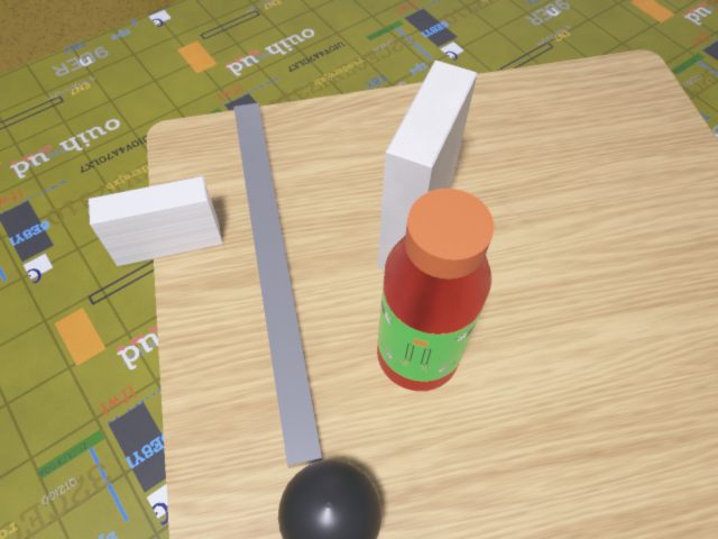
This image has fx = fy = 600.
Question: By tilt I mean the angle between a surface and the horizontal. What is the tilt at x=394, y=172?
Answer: 90°.

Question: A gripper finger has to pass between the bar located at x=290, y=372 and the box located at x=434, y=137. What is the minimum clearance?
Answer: 1.9 in.

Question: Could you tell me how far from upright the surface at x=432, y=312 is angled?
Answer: 20°.

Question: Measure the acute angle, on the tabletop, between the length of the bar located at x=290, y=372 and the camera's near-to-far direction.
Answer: 13°.

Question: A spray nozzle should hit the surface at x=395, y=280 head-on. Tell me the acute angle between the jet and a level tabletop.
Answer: 20°.

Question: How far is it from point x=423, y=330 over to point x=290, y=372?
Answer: 3.4 in.

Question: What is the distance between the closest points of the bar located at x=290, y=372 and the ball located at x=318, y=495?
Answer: 0.3 in.

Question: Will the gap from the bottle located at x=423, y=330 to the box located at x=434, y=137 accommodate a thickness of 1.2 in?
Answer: No.

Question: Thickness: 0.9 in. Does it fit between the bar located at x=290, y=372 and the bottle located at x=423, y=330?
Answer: Yes.

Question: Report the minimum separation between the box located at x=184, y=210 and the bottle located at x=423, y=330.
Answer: 4.1 in.

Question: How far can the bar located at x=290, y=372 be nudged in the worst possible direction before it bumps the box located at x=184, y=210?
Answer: 0.7 in.

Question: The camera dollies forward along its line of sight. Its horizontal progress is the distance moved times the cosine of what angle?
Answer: 60°.

